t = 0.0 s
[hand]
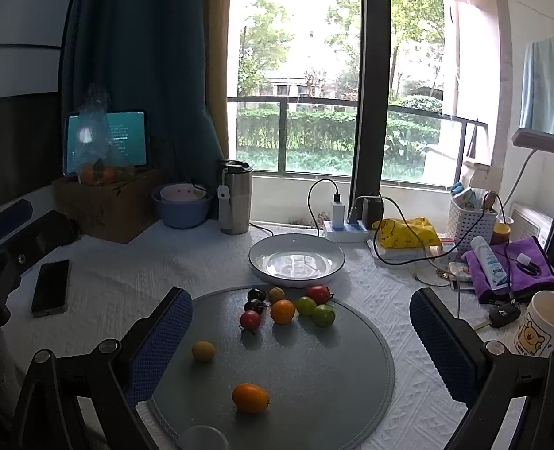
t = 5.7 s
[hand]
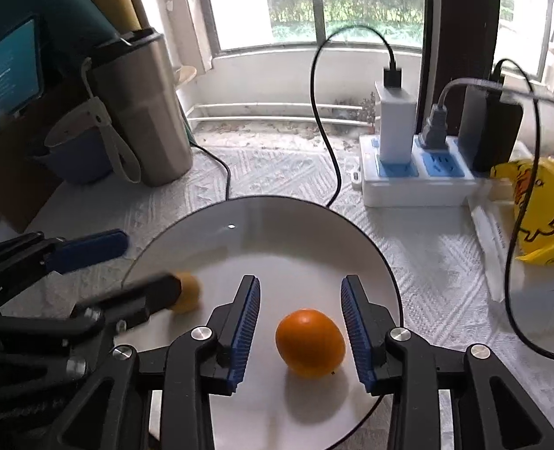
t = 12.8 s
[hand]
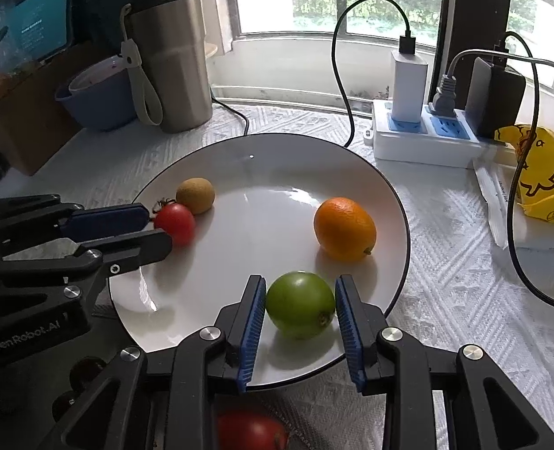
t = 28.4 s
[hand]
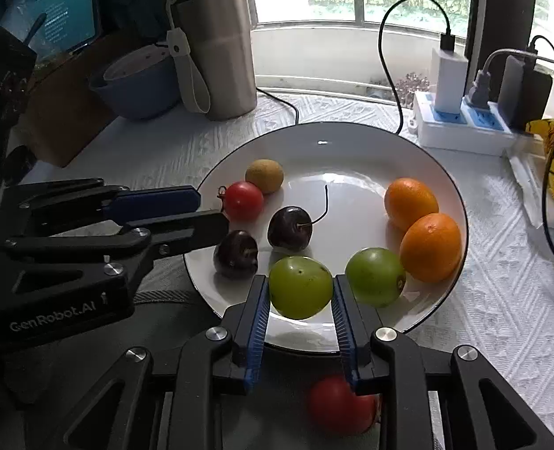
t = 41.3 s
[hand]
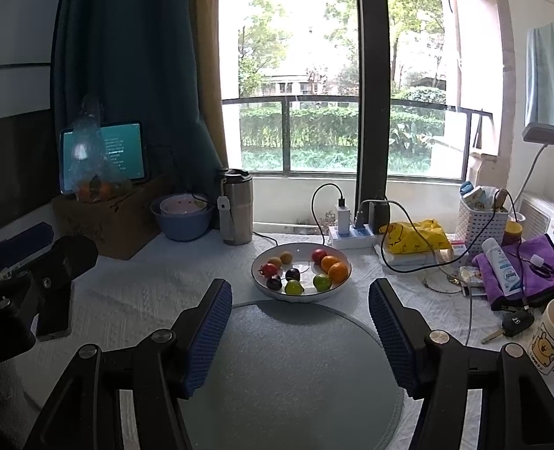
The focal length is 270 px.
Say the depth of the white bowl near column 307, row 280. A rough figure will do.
approx. 48 centimetres
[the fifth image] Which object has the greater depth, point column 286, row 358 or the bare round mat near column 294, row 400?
point column 286, row 358
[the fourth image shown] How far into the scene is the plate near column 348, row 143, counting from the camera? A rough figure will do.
approx. 20 centimetres
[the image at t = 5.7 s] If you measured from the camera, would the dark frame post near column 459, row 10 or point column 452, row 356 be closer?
point column 452, row 356
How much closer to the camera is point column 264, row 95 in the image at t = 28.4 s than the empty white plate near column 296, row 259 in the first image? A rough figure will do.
21 centimetres
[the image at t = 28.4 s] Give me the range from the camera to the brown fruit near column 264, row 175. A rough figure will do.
approx. 19 centimetres
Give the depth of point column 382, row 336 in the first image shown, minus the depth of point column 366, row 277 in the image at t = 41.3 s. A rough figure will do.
-15 centimetres
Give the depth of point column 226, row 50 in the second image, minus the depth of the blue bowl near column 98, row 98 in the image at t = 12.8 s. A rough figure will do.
136 centimetres
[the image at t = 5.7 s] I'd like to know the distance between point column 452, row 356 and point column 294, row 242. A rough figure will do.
approx. 13 centimetres
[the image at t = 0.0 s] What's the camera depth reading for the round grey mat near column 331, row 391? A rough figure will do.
approx. 26 centimetres
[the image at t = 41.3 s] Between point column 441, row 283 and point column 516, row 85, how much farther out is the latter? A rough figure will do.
approx. 86 centimetres
